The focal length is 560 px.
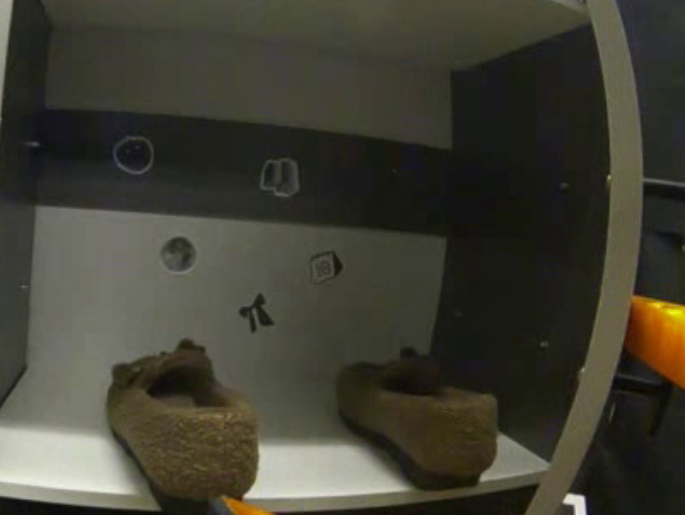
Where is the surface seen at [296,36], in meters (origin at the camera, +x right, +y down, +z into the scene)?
(-0.032, -0.280, 0.581)

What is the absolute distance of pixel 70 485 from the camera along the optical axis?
29.9 cm

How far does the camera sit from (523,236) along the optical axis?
0.56 m

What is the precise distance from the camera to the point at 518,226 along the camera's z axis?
0.57 metres

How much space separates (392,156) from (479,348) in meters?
0.27

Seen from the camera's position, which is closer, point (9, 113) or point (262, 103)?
point (9, 113)

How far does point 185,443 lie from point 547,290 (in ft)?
1.23

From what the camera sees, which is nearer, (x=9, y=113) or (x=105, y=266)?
(x=9, y=113)

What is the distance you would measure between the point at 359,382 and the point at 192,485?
8.51 inches

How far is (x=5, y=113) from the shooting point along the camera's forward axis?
1.118 feet

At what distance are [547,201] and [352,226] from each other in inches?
9.33

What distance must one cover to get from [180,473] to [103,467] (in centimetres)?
8.3

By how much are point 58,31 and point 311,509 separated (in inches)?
22.98

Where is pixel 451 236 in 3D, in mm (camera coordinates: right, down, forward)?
(141, -29, 686)

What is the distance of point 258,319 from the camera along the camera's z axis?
2.014ft

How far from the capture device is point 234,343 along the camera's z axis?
0.61 metres

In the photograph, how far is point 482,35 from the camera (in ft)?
1.76

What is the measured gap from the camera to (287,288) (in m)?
0.62

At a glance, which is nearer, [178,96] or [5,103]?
[5,103]

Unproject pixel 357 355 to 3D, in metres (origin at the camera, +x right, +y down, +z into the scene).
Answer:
(0.023, 0.131, 0.664)

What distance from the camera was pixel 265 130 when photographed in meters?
0.60
